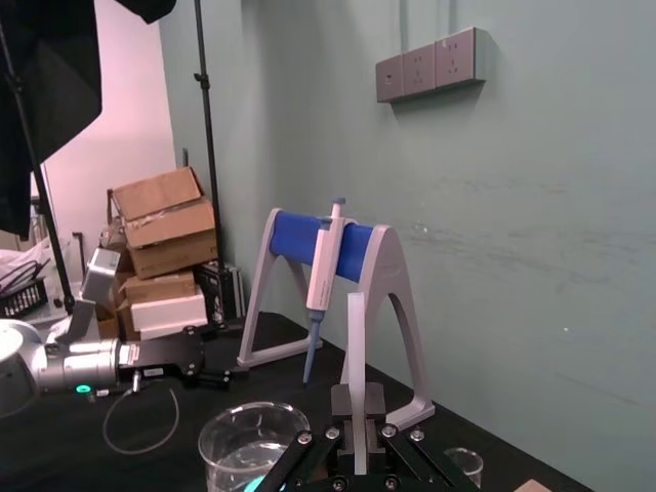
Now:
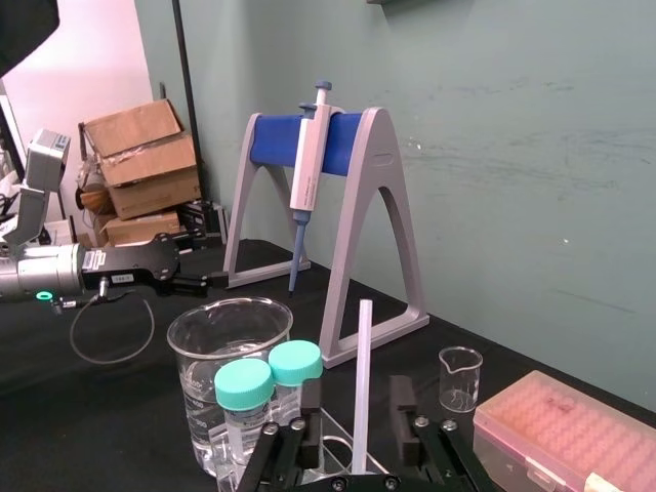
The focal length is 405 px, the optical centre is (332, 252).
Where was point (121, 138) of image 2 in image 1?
[145, 203]
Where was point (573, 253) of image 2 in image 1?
[573, 341]
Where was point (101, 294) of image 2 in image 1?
[135, 389]
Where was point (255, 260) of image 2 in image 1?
[271, 338]
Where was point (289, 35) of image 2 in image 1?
[306, 120]
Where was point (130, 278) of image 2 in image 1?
[160, 371]
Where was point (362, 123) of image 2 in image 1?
[372, 239]
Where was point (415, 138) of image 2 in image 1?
[422, 222]
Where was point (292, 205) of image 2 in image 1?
[308, 305]
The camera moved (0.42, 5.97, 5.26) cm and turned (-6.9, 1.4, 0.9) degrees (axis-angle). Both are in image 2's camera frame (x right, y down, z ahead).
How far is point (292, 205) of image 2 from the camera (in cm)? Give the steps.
In image 1: (308, 305)
Lens distortion: small
Corrected for the turn = (308, 305) rotated by (6.9, -1.4, -0.9) degrees = (299, 256)
Shift in y = 256 - 205 = 51 px
Pixels from centre = 256 - 252 = 4 px
Depth = (focal length · move down - pixels from centre · move ahead) / shift = (405 · 5.97 - 4 · 5.26) / 51 = (2417.85 - 21.04) / 51 = 2396.81 / 51 = 47.0 cm
